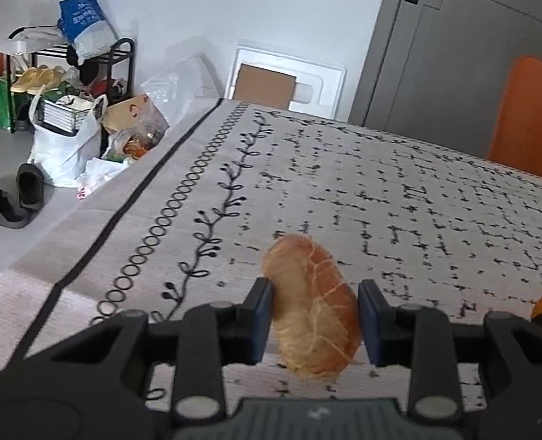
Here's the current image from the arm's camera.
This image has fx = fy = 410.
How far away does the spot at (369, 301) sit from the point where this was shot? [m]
0.12 metres
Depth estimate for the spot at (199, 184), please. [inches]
13 inches
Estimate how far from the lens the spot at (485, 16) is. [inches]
54 inches
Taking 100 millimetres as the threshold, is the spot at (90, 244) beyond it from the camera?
Yes
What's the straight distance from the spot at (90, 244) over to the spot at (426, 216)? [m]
0.27 metres
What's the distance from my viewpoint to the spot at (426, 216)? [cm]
34 centimetres
